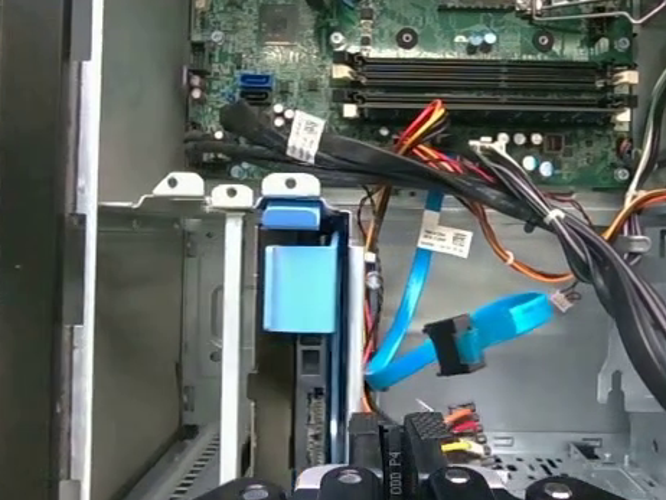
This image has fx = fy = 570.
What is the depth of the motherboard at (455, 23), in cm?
31.6
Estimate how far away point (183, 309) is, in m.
0.325
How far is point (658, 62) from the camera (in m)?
0.321
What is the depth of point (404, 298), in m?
0.271
